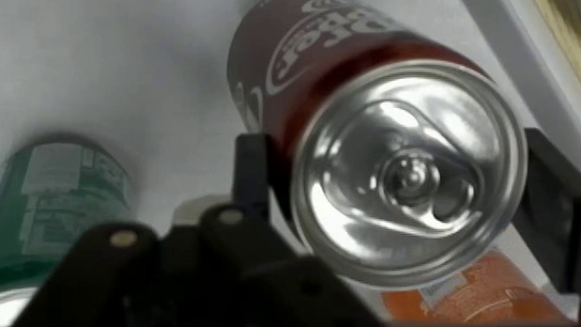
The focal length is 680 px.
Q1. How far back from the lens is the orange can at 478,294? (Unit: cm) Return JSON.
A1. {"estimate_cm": 26.5}

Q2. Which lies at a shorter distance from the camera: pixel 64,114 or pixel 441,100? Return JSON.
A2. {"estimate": "pixel 441,100"}

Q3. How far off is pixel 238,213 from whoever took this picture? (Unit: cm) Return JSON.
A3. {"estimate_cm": 12.4}

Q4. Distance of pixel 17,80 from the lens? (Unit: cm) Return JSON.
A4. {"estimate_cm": 25.2}

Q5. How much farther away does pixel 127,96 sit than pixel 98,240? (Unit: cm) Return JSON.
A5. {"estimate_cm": 14.8}

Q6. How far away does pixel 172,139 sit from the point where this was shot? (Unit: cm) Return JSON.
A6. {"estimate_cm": 27.5}

